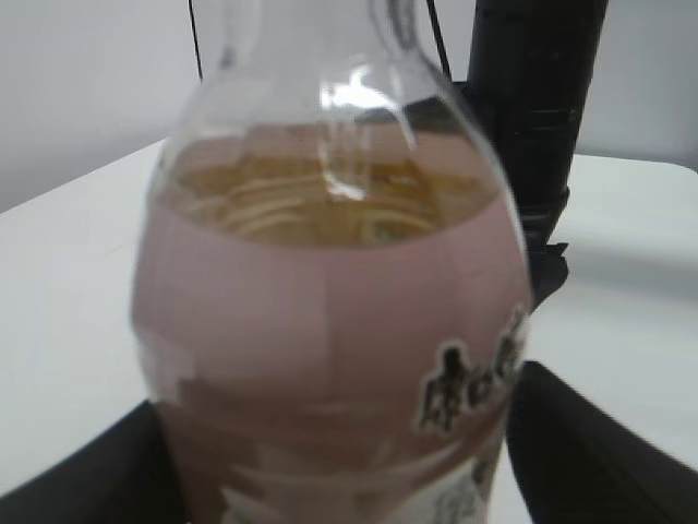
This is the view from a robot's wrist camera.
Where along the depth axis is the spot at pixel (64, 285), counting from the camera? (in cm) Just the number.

31.1

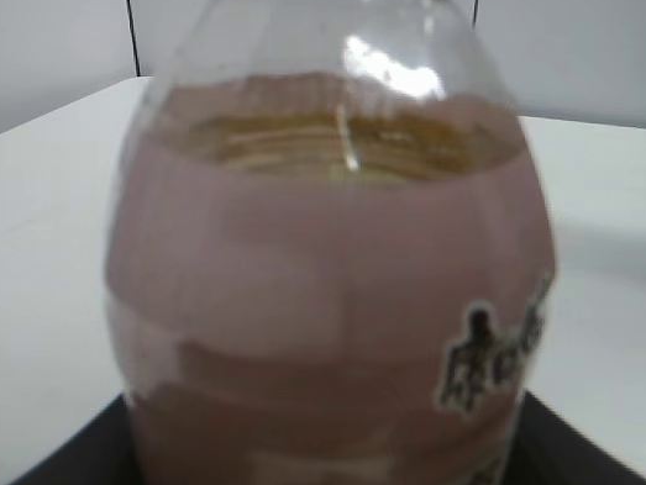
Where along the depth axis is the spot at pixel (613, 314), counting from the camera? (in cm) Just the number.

28.0

